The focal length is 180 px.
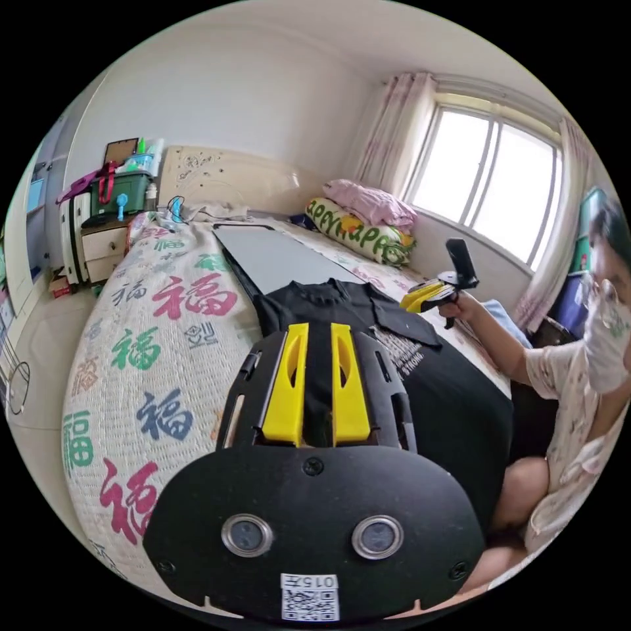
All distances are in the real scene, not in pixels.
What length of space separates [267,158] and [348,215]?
1.53 meters

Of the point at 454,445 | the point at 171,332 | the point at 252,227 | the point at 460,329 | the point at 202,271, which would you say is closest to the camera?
the point at 454,445

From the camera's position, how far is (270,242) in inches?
52.53

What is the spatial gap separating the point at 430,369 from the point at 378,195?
7.030 ft

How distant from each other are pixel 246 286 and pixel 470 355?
4.102 ft

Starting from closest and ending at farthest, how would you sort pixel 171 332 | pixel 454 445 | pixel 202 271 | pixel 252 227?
pixel 454 445, pixel 171 332, pixel 202 271, pixel 252 227

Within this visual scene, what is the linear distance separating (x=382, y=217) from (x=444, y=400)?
2.01m

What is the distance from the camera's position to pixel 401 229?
206.8cm

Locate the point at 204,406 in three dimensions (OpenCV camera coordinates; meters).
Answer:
(-0.240, 0.180, 0.326)

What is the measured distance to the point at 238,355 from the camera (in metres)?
0.46

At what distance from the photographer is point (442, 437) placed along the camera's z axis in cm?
37.1

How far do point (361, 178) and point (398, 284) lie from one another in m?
2.35

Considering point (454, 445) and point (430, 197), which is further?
point (430, 197)

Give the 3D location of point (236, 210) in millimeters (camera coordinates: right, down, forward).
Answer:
(-986, -1362, 1903)

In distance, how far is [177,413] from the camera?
289 mm

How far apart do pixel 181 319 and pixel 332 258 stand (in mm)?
1240

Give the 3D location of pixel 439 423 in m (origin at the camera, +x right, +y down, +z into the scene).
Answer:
(0.345, 0.287, 0.406)

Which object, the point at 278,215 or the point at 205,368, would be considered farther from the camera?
the point at 278,215

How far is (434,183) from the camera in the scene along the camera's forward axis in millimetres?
2069

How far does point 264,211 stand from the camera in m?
2.46

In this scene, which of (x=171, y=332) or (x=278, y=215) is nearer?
(x=171, y=332)

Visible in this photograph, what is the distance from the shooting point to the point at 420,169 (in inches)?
83.43

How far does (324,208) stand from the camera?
2.29 meters
